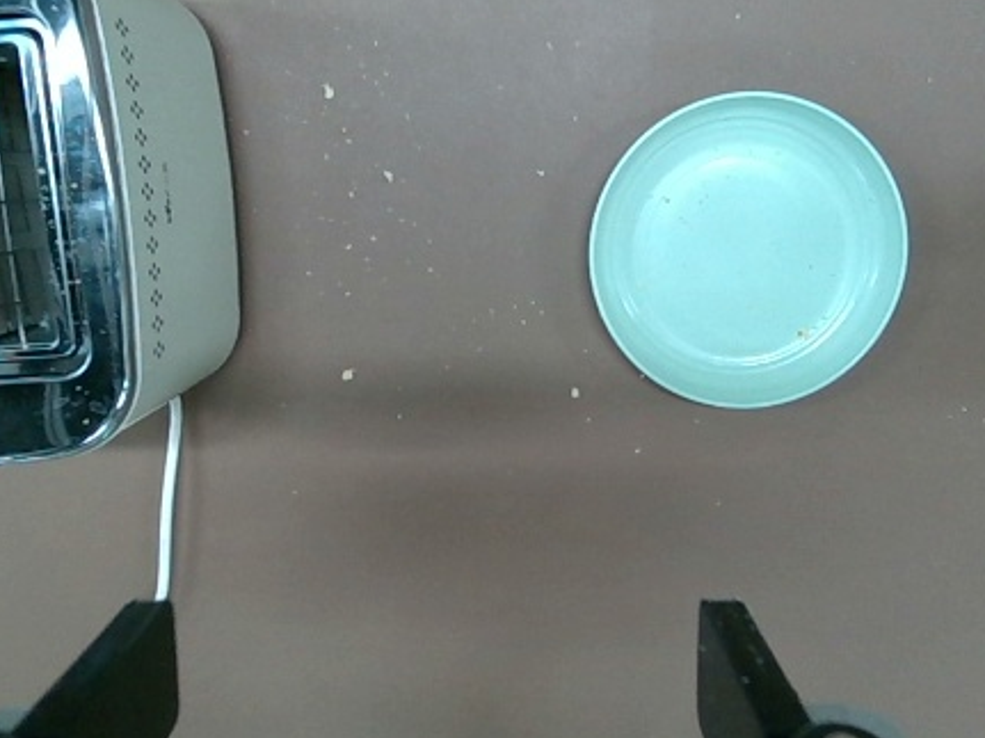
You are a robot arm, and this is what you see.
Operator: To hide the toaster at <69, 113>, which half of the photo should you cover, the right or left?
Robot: left
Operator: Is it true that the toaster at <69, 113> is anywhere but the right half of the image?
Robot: yes
